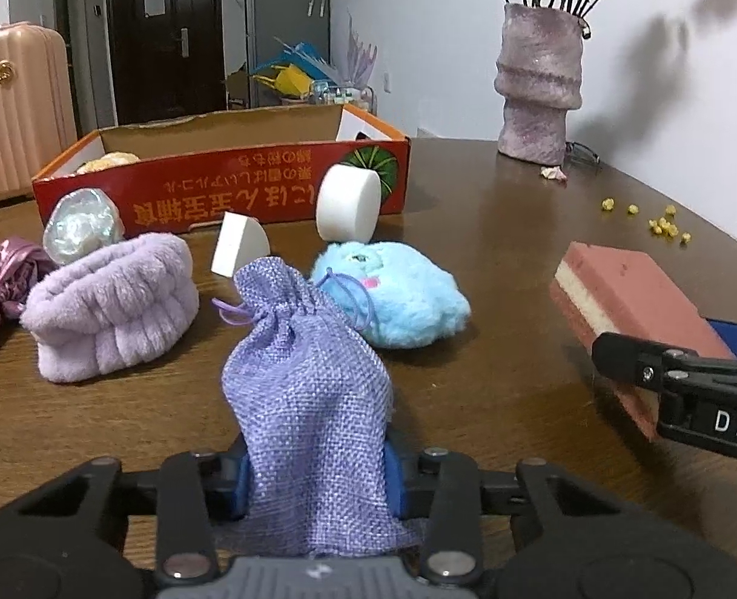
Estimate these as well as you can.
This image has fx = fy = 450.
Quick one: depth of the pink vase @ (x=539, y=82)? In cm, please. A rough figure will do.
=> 56
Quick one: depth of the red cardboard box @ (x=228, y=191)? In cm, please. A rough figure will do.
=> 35
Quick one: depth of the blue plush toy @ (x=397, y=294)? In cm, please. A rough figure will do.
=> 23
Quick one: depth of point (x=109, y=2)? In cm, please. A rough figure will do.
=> 330
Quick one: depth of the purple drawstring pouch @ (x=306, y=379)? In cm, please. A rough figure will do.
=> 13
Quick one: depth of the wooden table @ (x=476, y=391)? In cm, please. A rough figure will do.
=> 22
